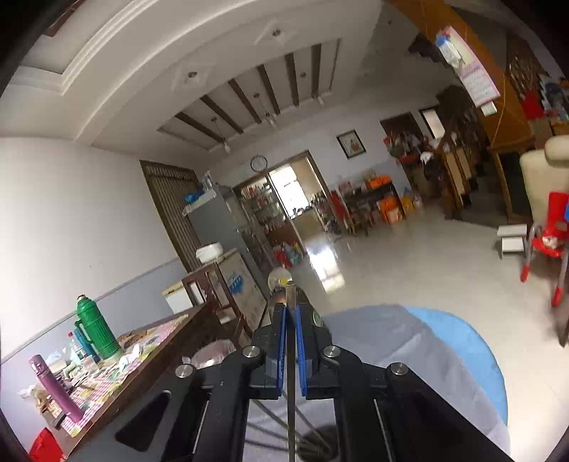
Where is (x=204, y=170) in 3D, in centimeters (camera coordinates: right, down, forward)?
(-167.5, -161.5, 398.2)

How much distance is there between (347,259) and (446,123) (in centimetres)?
441.3

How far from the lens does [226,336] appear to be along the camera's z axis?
1.026 metres

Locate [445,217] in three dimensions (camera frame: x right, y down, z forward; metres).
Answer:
(2.338, -0.495, 2.623)

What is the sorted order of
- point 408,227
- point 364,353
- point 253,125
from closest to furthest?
point 364,353 < point 408,227 < point 253,125

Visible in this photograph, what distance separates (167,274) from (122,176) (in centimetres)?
128.8

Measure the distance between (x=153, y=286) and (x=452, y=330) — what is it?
2.262m

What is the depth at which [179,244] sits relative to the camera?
8.373 feet

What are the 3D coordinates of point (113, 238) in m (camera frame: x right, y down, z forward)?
(-1.602, -0.117, 1.548)

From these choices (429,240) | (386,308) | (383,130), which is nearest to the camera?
(386,308)

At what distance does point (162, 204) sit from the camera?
2.501m

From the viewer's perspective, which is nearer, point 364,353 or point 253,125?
point 364,353

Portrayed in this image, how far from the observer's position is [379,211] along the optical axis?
4.074 m

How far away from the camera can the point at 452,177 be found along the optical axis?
2.173m

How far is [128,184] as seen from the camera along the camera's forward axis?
6.358 ft

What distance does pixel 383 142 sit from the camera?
3.995 meters

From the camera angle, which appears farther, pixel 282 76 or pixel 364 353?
pixel 282 76

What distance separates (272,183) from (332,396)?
4.716 metres

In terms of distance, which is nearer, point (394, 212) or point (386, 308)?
point (386, 308)

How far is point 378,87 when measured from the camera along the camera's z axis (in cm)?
362.3

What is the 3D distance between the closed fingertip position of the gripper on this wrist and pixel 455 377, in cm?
40.8

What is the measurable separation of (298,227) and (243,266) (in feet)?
8.390

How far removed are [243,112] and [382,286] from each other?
317.2 cm

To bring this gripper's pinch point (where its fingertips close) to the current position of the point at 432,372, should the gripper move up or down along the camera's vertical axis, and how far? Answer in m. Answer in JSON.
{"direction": "down", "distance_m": 0.216}

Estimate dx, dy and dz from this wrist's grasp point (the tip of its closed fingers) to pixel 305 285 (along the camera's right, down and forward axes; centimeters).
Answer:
(23.5, 43.3, 281.2)

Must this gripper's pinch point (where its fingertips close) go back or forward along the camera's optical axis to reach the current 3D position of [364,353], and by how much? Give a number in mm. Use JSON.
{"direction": "forward", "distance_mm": 378}

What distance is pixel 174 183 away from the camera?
2963 millimetres
